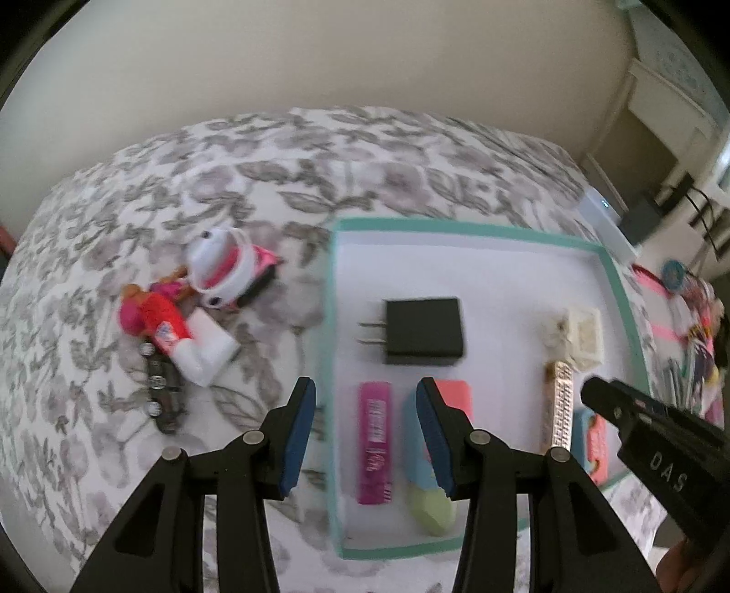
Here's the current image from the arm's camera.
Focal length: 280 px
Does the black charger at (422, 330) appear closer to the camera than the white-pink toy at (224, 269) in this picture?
Yes

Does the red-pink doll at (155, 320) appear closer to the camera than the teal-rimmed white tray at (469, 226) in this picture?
Yes

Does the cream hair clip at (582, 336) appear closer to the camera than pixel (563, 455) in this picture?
No

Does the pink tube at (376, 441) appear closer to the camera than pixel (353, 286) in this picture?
Yes

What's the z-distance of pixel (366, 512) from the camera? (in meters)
0.148 m from the camera.

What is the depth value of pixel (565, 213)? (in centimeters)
27.4 cm from the camera.

